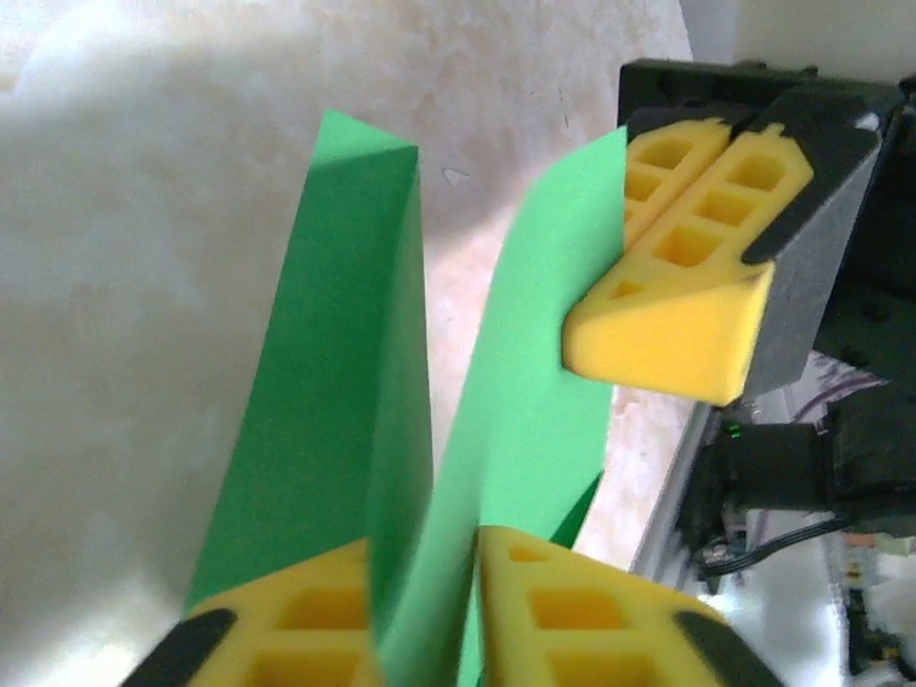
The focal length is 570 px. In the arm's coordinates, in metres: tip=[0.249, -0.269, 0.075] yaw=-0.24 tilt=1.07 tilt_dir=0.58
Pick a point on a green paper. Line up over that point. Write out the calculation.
Green paper: at (294, 471)
Spot straight below the gripper: (265, 534)
Offset right in the image ≈ 0.005 m
Offset up in the image ≈ 0.014 m
Image right, in the arm's axes = (cos(yaw), sin(yaw)) = (cos(-0.24), sin(-0.24)) = (0.971, -0.238)
Image up, in the arm's axes = (-sin(yaw), cos(yaw)) = (0.238, 0.971)
Move = offset right * image right + offset up * image up = 0.005 * (0.971, -0.238) + 0.014 * (0.238, 0.971) = (0.008, 0.012) m
Target = tip + move = (0.249, -0.269) + (0.008, 0.012) = (0.257, -0.257) m
Length of the move = sqrt(0.008^2 + 0.012^2) = 0.014 m
Lined up before moving (within 0.02 m)? 0.014 < 0.02, so yes
